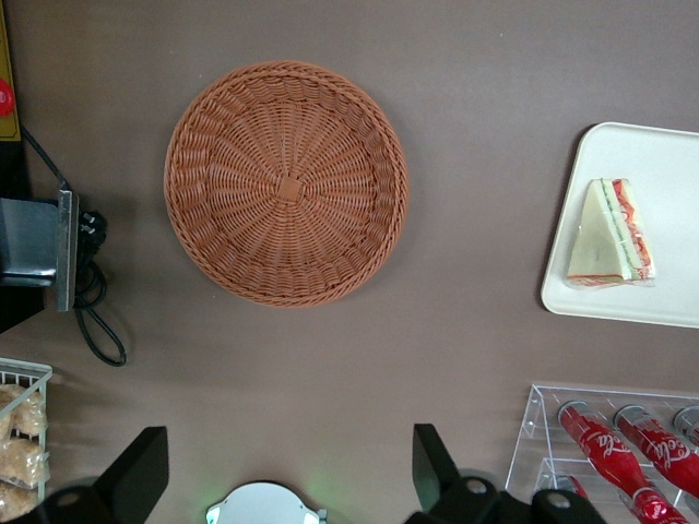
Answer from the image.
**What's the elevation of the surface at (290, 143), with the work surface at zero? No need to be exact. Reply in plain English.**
Its height is 2 centimetres.

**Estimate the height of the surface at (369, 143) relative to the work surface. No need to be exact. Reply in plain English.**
It's 3 centimetres up.

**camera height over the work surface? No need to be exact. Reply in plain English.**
It's 57 centimetres up.

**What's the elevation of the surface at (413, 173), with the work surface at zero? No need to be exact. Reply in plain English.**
It's 0 centimetres up.

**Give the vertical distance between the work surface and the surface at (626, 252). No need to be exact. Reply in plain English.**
It's 9 centimetres up.

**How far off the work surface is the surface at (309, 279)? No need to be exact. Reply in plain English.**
Its height is 3 centimetres.

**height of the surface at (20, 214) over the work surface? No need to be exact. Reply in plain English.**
It's 7 centimetres up.

